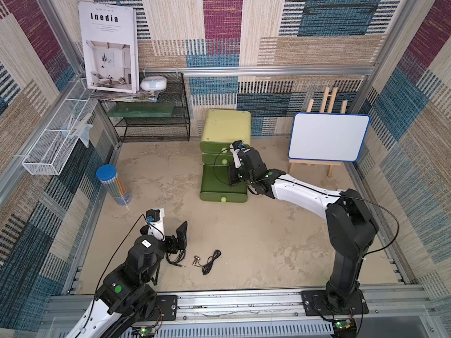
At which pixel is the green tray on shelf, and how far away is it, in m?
(121, 109), 1.000 m
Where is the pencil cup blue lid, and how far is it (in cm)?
(107, 174), 85.4 cm
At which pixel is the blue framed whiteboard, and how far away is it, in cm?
(314, 133), 99.3 cm
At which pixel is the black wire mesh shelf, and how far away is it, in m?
(153, 88), 0.880 m
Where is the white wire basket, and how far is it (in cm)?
(48, 157), 71.1 cm
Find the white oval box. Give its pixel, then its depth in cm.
(152, 83), 87.6 cm
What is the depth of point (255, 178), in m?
0.71
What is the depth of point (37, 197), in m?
0.73
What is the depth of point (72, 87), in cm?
87.5
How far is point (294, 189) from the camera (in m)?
0.60
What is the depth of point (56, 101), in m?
0.81
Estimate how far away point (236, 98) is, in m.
1.10
